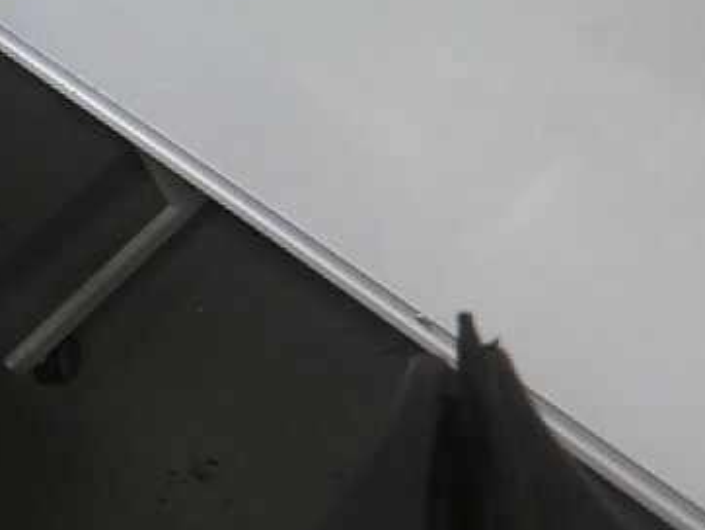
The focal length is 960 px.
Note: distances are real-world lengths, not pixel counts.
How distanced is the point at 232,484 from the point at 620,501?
825mm

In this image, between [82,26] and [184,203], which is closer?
[82,26]

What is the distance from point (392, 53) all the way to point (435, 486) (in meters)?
0.38

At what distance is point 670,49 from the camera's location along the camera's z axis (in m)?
0.36

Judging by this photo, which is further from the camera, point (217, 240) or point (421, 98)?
point (217, 240)

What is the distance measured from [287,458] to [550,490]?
117.3 centimetres

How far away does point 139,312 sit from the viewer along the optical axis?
136.6cm

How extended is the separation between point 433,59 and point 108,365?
100.2 cm

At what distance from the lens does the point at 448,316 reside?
1.614 feet

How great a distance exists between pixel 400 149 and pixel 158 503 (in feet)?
2.90

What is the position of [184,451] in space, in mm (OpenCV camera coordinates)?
(-209, 230, 1269)

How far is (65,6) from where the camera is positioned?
0.60m

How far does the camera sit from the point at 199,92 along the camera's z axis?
55.1 centimetres

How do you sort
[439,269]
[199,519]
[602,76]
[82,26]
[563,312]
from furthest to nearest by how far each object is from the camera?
[199,519]
[82,26]
[439,269]
[563,312]
[602,76]

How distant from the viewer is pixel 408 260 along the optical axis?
495 mm

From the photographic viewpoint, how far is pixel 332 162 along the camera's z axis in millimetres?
504

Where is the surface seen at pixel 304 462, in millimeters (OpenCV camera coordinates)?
(-56, 240, 1223)

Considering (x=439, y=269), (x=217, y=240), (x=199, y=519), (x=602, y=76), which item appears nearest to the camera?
(x=602, y=76)

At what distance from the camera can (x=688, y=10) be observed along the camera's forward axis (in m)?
0.35

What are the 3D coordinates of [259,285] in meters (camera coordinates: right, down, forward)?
(-0.126, 0.027, 1.350)

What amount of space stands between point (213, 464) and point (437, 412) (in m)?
1.19

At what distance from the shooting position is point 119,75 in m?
0.59
